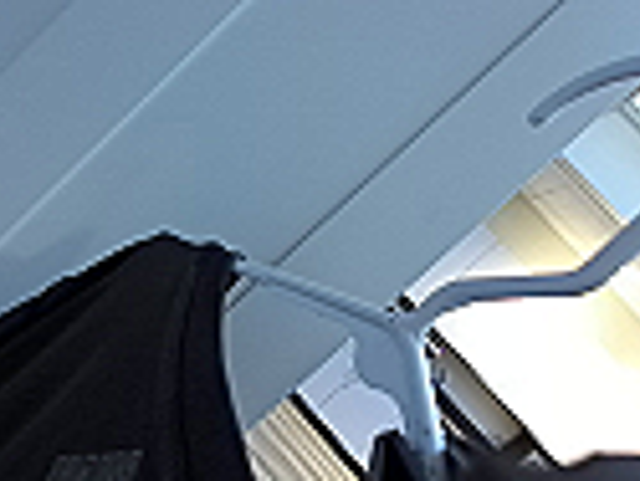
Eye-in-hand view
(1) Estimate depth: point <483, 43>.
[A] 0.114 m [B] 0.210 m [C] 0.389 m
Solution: [C] 0.389 m
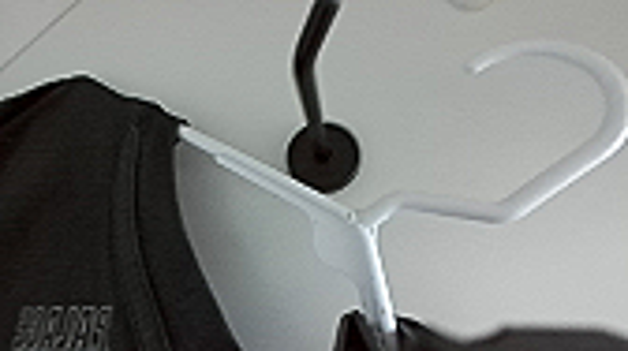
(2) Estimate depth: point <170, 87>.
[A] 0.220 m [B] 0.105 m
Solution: [A] 0.220 m
